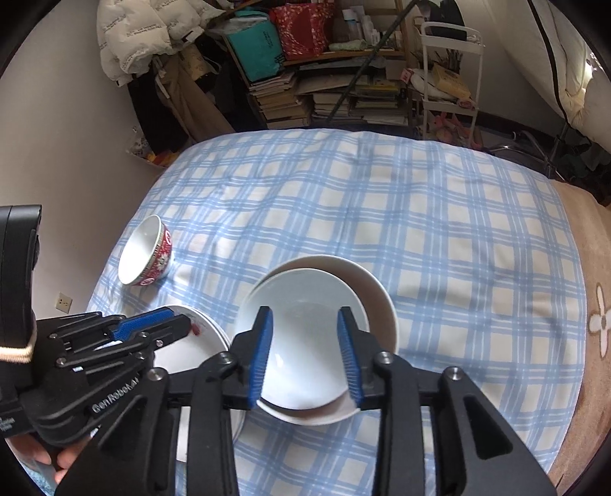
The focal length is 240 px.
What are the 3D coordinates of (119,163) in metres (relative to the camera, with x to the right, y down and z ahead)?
(-0.932, -0.455, 0.849)

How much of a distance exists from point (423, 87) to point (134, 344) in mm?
857

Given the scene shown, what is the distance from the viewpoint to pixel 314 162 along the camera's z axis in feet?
1.068

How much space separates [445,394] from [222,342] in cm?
19.8

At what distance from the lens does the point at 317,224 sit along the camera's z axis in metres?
0.280

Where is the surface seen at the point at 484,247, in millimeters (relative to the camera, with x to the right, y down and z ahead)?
(198, -7, 205)

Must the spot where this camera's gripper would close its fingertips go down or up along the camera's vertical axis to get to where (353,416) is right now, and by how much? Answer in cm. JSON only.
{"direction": "down", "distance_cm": 11.3}

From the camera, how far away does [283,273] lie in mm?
190

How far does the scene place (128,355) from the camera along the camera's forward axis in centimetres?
9.4

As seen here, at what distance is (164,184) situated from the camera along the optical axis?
0.473 meters

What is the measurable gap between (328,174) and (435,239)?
0.547ft

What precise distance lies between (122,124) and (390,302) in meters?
1.336

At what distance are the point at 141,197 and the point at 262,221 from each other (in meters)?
1.164

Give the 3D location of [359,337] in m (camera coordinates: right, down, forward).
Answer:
(0.023, 0.035, 0.092)

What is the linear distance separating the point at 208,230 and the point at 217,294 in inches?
4.11

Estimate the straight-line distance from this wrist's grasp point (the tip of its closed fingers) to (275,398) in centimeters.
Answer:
7.6

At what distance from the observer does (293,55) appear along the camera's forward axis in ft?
2.170

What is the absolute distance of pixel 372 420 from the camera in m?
0.168

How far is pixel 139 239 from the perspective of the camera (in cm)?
31.9

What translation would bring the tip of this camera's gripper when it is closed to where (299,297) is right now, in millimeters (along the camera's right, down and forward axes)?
(-5, -2, 55)

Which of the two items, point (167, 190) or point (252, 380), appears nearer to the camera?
point (252, 380)

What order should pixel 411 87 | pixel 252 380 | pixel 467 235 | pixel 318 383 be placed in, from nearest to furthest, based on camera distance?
pixel 252 380
pixel 318 383
pixel 467 235
pixel 411 87

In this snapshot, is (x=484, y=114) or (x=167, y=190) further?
(x=484, y=114)

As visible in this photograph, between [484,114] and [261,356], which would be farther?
[484,114]

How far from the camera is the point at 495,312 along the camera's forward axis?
17.3cm

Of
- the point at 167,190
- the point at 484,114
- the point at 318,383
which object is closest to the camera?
the point at 318,383

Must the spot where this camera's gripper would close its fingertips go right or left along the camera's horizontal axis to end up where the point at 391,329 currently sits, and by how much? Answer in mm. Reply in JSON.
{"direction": "right", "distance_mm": 57}
